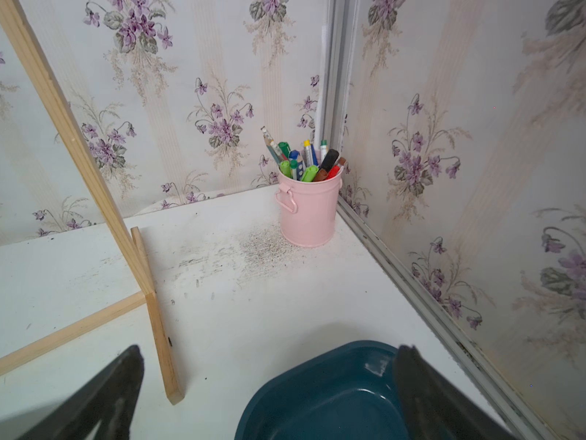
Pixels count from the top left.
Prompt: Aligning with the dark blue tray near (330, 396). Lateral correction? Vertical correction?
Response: 6.0 cm to the right and 15.9 cm down, then it's aligned.

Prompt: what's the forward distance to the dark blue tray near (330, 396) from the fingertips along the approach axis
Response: Approx. 7.8 cm.

